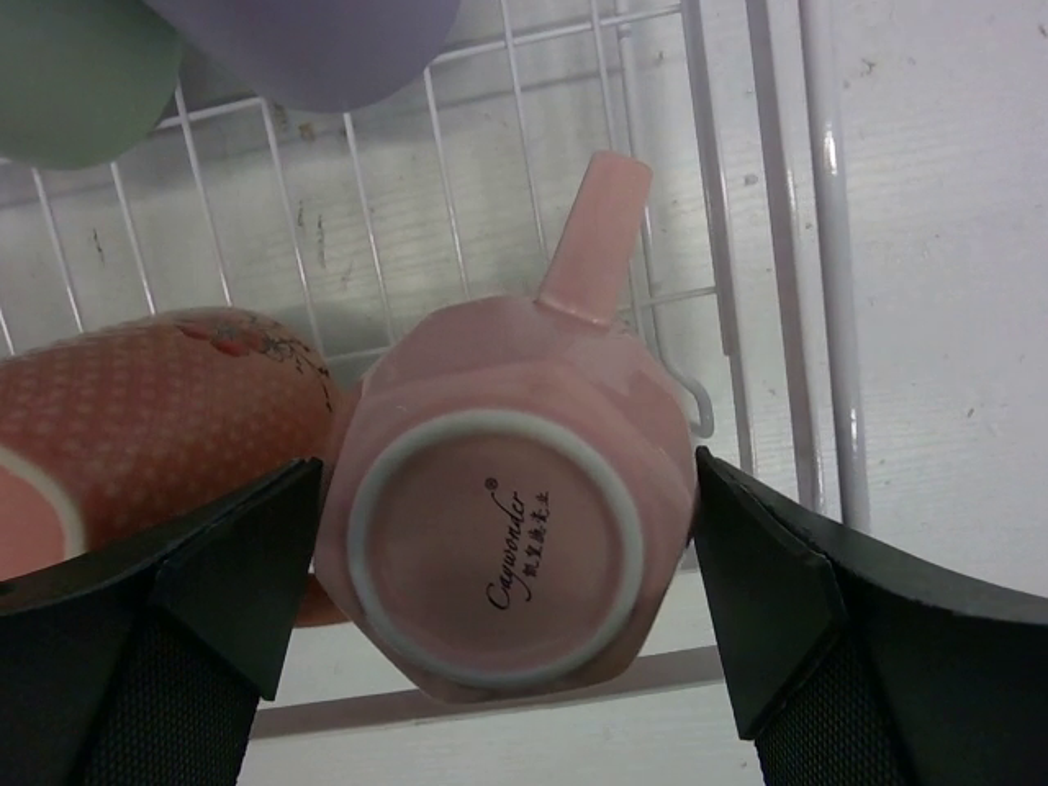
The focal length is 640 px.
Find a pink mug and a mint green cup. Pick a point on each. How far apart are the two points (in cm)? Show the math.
Pink mug: at (508, 508), depth ≈ 10.1 cm
Mint green cup: at (89, 66), depth ≈ 16.6 cm
Offset in the image plane ≈ 15.4 cm
Depth offset = 16.6 − 10.1 = 6.5 cm
Straight-line distance = √(offset in the image plane² + depth offset²) = √(15.4² + 6.5²) = 16.7 cm
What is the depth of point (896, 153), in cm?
23.0
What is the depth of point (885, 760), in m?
0.069
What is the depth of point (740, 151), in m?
0.233
